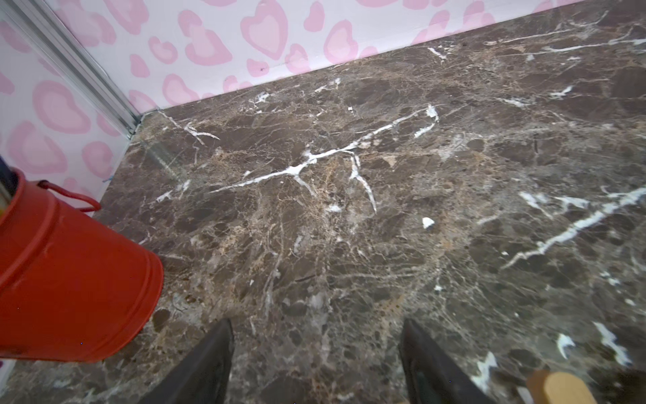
<question>How distant is the red metal pencil bucket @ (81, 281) from the gripper fingertips (meters)?</question>
<answer>0.162 meters, roughly.</answer>
